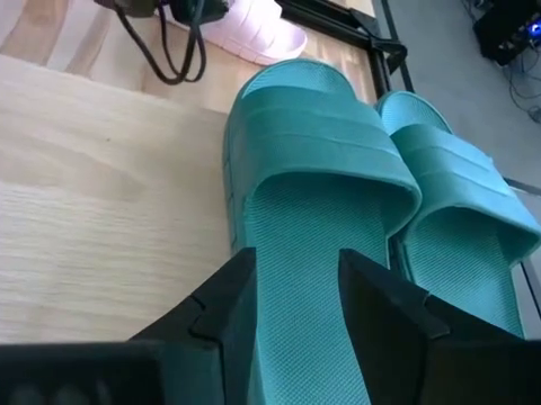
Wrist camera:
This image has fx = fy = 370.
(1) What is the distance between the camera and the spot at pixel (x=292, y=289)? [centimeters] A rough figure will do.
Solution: It's roughly 18 centimeters from the lens.
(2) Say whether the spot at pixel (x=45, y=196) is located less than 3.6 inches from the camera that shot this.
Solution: no
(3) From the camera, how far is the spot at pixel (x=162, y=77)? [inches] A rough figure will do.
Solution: Its depth is about 17 inches.
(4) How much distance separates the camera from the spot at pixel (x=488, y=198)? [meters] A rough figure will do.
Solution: Somewhere near 0.22 meters.
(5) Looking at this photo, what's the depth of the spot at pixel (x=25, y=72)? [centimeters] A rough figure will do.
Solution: That's 21 centimeters.
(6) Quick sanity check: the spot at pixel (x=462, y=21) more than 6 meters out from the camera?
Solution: no
